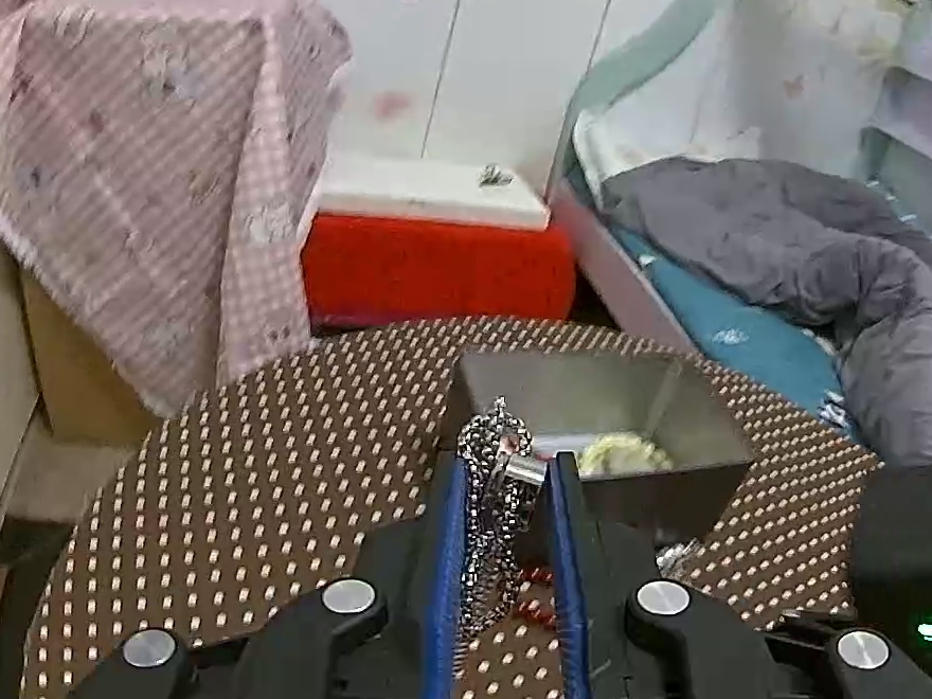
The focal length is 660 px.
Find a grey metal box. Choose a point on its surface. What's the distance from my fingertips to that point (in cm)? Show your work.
Where the fingertips would meet: at (503, 482), depth ≈ 13.1 cm
Grey metal box: at (569, 395), depth ≈ 37.2 cm
Forward = object depth - fingertip depth = 37.2 - 13.1 = 24.1 cm
Right of the fingertips ≈ 3.7 cm
Down from the fingertips ≈ 1.3 cm
Distance = √(forward² + right² + down²) = √(24.1² + 3.7² + 1.3²) = 24.4 cm
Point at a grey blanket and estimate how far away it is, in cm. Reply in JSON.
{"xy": [875, 275], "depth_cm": 111.1}
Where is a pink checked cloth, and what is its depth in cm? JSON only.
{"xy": [151, 123], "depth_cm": 81.6}
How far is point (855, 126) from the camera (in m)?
1.992
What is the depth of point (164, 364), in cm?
97.9
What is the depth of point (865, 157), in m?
2.063
